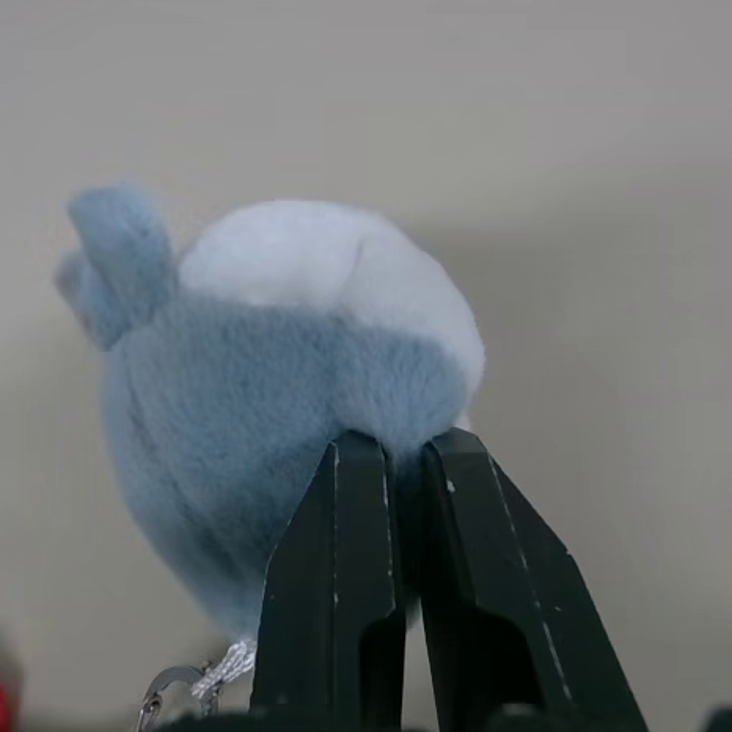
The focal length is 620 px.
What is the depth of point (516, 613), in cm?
6.1
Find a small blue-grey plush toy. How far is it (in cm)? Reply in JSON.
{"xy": [302, 325], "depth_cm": 9.3}
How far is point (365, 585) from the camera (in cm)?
6.2
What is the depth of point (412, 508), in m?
0.09
